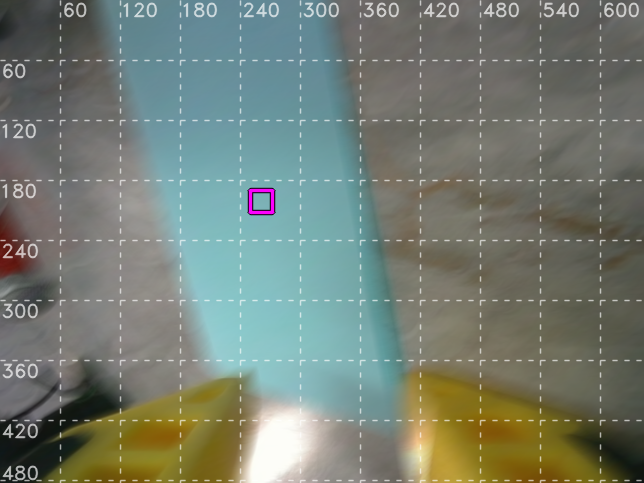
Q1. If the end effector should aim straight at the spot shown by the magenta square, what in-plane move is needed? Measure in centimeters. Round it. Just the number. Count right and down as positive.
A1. (-2, -3)

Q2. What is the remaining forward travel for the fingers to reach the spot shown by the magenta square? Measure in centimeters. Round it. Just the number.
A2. 4

